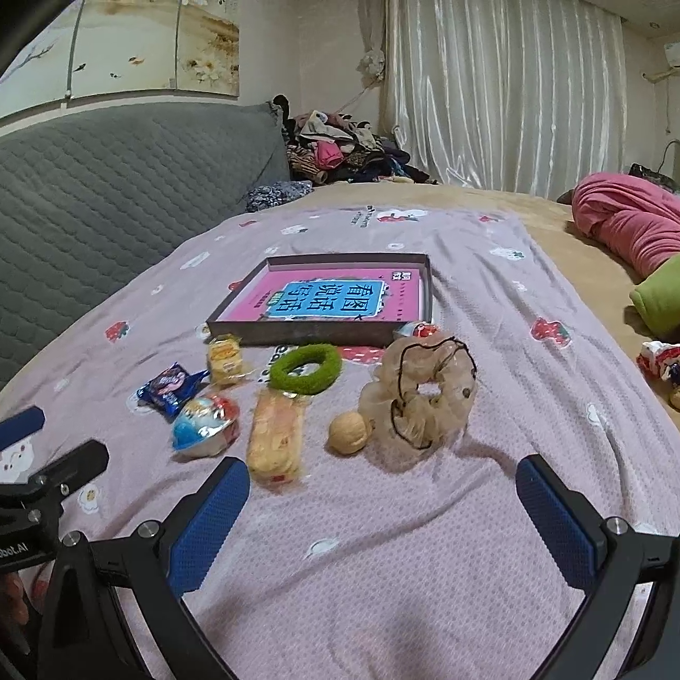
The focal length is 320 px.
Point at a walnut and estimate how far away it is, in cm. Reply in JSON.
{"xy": [349, 432], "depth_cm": 24.3}
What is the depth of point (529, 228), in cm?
83.2
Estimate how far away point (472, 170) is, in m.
2.20
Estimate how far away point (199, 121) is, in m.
0.84
